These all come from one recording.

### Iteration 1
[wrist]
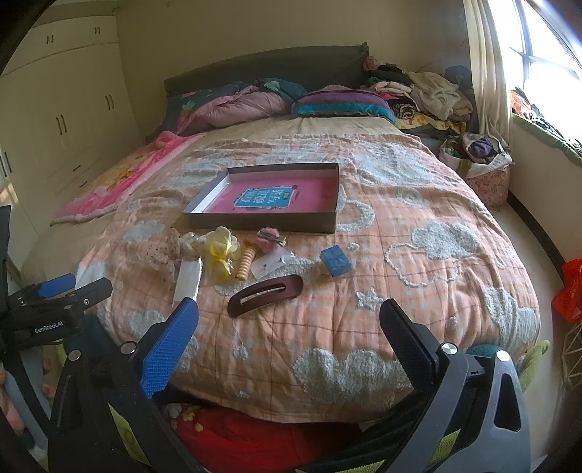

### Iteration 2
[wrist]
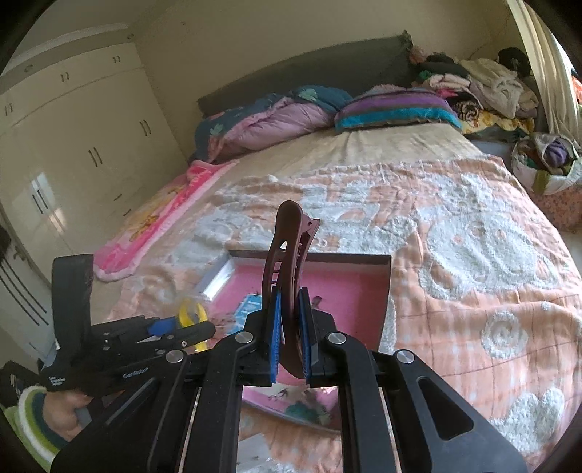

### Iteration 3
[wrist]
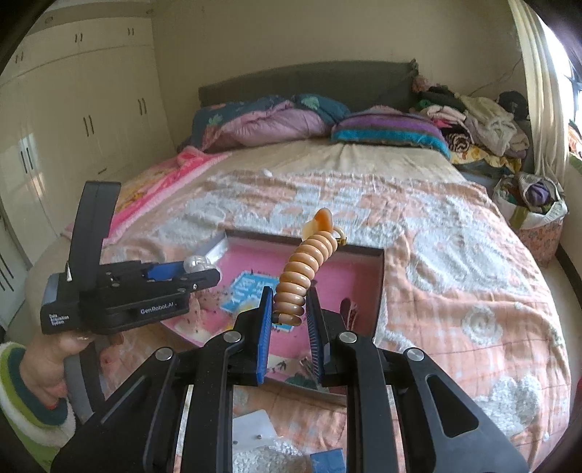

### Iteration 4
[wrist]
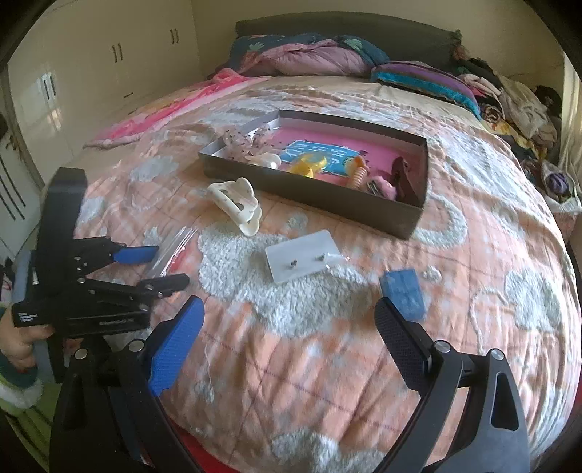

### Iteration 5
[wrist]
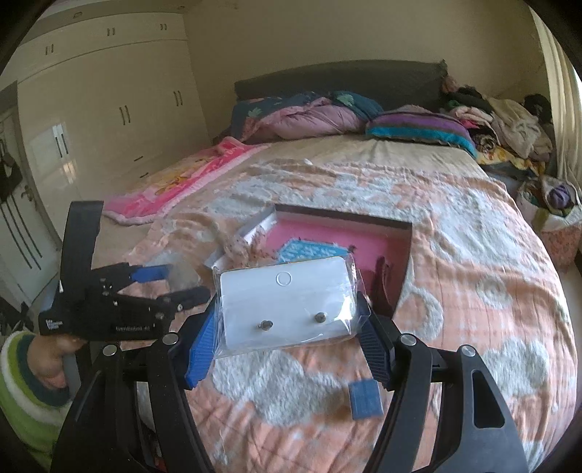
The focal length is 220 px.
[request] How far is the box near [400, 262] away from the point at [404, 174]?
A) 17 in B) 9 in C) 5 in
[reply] A
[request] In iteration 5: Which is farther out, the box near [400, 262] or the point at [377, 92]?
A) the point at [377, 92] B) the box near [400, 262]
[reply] A
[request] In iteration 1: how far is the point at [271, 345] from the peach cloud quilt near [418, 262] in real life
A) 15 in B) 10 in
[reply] B
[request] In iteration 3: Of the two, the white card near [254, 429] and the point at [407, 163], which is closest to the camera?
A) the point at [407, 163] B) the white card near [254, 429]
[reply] B
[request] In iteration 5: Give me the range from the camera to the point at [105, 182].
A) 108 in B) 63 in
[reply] B
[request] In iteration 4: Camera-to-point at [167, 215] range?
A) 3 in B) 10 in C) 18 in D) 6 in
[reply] B
